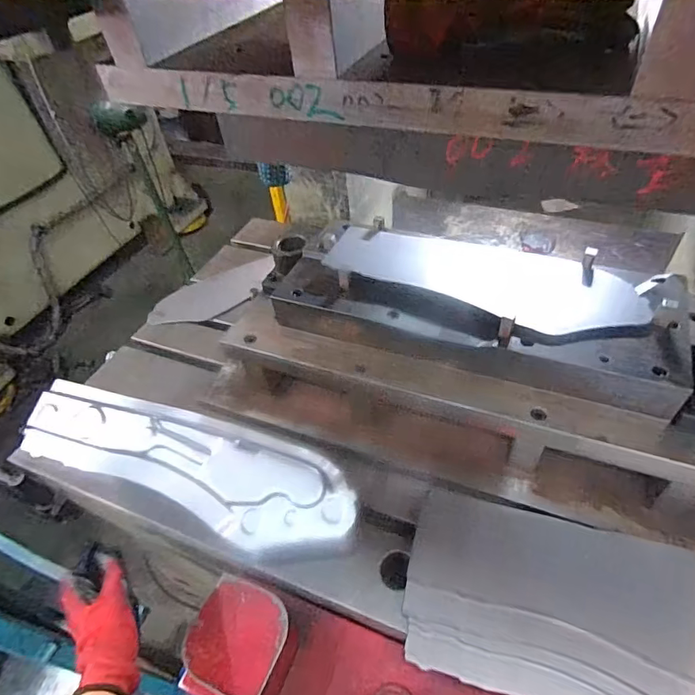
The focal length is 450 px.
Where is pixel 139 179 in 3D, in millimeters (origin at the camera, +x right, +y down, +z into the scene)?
(-1012, -809, 2321)

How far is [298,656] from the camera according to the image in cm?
59.4

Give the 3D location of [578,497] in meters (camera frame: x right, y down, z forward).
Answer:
(0.333, 0.217, 0.618)

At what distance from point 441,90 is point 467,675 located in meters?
0.620

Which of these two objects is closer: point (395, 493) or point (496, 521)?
point (496, 521)

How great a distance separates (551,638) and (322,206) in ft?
3.383

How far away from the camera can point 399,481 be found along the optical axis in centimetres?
69.9

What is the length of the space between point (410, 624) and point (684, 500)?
408 mm

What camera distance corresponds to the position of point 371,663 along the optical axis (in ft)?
1.880

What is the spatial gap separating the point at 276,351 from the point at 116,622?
398 millimetres

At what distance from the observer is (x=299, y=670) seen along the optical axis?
0.583 metres

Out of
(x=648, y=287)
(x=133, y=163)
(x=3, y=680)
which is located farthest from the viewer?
(x=133, y=163)

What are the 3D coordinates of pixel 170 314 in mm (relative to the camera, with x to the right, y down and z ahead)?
(-410, -72, 1079)

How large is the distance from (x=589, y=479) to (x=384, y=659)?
37.8cm

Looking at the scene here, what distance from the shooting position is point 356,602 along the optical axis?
23.57 inches

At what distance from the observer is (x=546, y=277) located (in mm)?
659

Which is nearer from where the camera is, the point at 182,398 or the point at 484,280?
the point at 484,280

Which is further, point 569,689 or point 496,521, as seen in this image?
point 496,521

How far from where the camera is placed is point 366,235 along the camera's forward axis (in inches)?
29.12

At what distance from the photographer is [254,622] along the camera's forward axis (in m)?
0.556

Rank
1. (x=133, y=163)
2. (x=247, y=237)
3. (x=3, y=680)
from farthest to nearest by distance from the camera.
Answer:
1. (x=133, y=163)
2. (x=247, y=237)
3. (x=3, y=680)

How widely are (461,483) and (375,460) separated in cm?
14.2

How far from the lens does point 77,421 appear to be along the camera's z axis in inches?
24.49
